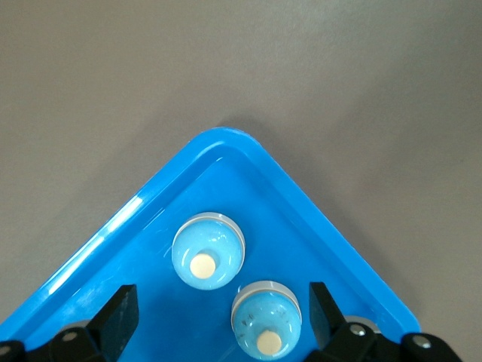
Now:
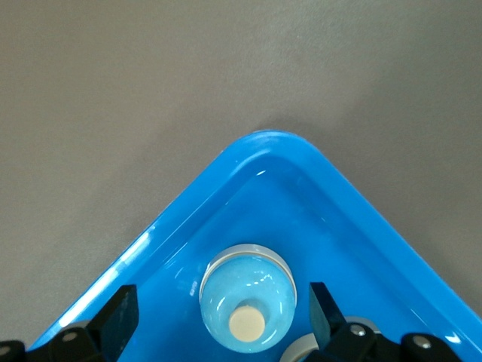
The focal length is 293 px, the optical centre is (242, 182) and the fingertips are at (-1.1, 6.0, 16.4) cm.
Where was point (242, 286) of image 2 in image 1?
[202, 240]
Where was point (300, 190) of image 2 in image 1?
[248, 174]
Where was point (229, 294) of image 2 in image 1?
[192, 246]
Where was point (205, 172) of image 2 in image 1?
[176, 156]
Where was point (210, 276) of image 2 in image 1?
[180, 233]
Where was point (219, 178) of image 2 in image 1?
[187, 161]
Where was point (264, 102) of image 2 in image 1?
[226, 104]
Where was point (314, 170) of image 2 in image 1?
[255, 159]
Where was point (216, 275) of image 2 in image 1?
[184, 233]
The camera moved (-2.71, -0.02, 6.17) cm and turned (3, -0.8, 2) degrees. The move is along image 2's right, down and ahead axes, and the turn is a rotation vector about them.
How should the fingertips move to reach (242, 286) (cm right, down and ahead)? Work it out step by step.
Same point in image 1: (202, 240)
Lens distortion: small
Without the rotation = (202, 240) rotated by (-3, 0.8, -2) degrees = (208, 257)
Shift in x = 208 − 242 = -34 px
Pixels from centre = 208 − 242 = -34 px
Depth = (focal length × move right − pixels from centre × move ahead) ÷ shift = (293 × (-2.71) − (-34) × 6.17) ÷ (-34) = (-794.03 − (-209.78)) ÷ (-34) = -584.25 ÷ (-34) = 17.2 cm
Right of the camera = (x − centre x) × depth ÷ focal length = (242 − 242) × 17.2 ÷ 293 = 0.0 cm
Down from the camera = (y − centre y) × depth ÷ focal length = (286 − 182) × 17.2 ÷ 293 = 6.1 cm
From the fingertips = (right, down, depth) − fingertips = (0.0, 6.1, 17.2) − (-1.1, 6.0, 16.4) = (1.1, 0.1, 0.8) cm
If I closed now, would that point be between the fingertips? maybe
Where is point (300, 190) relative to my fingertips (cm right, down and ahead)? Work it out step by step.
Same point in image 1: (248, 174)
Lens distortion: small
Without the rotation = (248, 174) rotated by (-3, 0.8, -2) degrees = (252, 189)
Shift in x = 252 − 300 = -48 px
Pixels from centre = 252 − 242 = 10 px
Depth = (focal length × move right − pixels from centre × move ahead) ÷ shift = (293 × (-2.71) − 10 × 6.17) ÷ (-48) = (-794.03 − 61.7) ÷ (-48) = -855.73 ÷ (-48) = 17.8 cm
Right of the camera = (x − centre x) × depth ÷ focal length = (300 − 242) × 17.8 ÷ 293 = 3.5 cm
Down from the camera = (y − centre y) × depth ÷ focal length = (190 − 182) × 17.8 ÷ 293 = 0.5 cm
From the fingertips = (right, down, depth) − fingertips = (3.5, 0.5, 17.8) − (-1.1, 6.0, 16.4) = (4.6, -5.5, 1.4) cm
If I closed now, would that point be between the fingertips? no
